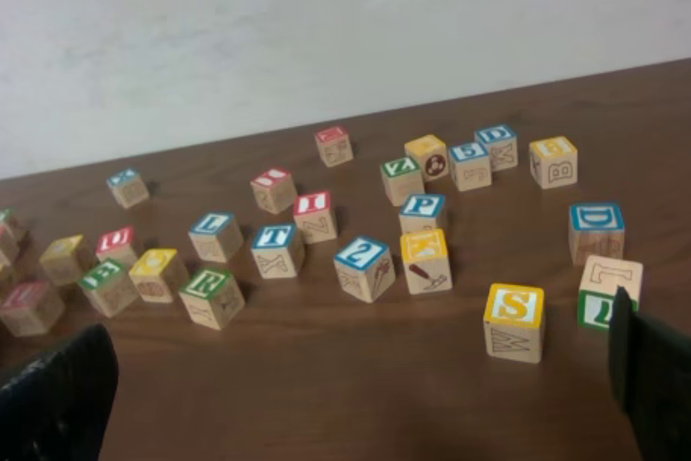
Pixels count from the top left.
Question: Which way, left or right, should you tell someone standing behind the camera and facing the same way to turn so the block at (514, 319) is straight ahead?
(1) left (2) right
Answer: (2)

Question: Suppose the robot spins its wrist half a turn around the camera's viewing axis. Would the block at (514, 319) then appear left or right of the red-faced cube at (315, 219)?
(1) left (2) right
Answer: (1)

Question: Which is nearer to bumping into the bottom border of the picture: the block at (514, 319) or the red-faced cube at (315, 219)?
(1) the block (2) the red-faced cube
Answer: (1)

